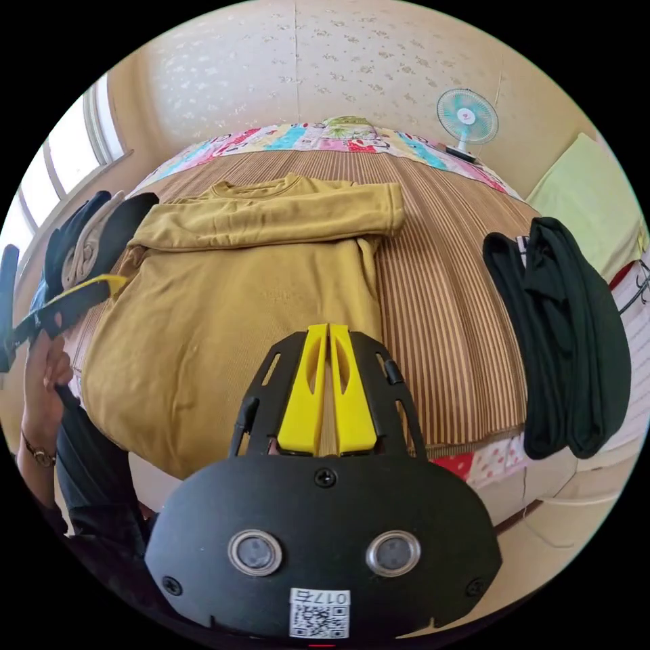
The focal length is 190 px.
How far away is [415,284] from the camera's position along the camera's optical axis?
0.837ft

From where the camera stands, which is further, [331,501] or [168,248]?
[168,248]

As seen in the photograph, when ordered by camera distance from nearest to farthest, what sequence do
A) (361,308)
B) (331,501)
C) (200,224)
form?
(331,501), (361,308), (200,224)

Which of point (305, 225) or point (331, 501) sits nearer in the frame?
point (331, 501)

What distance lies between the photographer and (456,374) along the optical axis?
0.195 m

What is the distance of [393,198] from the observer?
25.7 centimetres

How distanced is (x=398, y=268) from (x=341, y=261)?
8.9 cm

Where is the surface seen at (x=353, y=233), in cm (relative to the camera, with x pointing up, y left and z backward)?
(15.1, -4.6, -26.8)

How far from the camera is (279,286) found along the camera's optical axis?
25.1cm

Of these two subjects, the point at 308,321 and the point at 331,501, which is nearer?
the point at 331,501

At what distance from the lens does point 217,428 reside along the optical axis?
0.168m

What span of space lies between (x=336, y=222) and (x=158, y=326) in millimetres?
319

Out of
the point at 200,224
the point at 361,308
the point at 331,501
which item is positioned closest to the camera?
the point at 331,501

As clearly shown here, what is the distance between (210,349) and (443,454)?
0.298 metres

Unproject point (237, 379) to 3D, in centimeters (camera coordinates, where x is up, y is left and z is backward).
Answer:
(-5.3, 9.7, -19.5)

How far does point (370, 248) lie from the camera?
264 mm

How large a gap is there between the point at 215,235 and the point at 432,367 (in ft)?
1.356

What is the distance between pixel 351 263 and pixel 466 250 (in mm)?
262

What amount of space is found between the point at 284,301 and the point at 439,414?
0.754 feet

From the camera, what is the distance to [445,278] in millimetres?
257

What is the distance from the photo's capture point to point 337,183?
1.253 feet

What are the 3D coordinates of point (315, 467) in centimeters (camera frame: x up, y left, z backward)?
(-4.0, 0.2, -4.8)

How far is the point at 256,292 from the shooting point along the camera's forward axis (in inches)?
9.74
